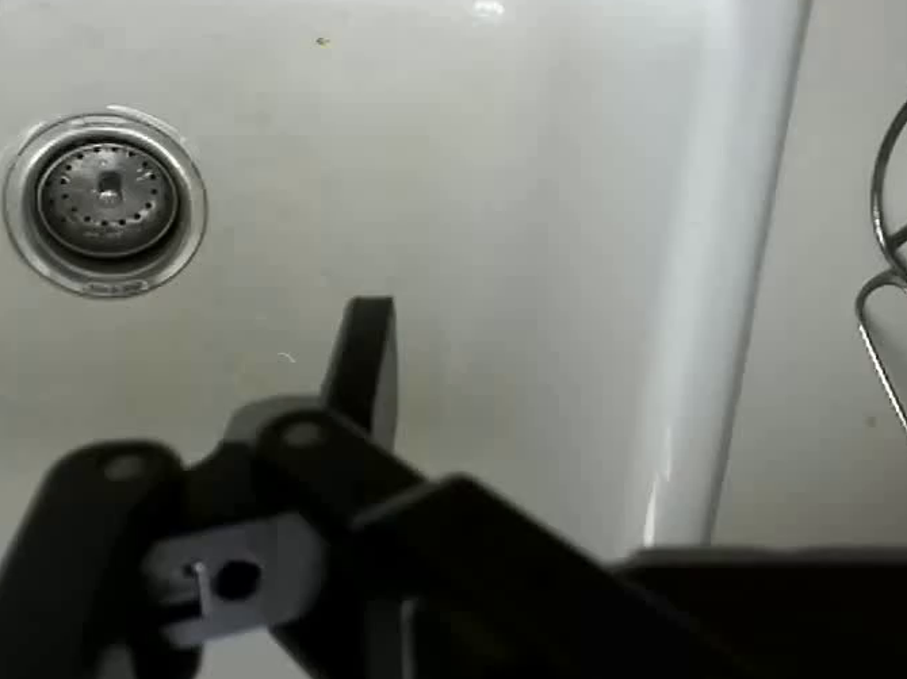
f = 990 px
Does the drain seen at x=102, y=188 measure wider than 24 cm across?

No

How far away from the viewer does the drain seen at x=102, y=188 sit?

About 59.8 cm

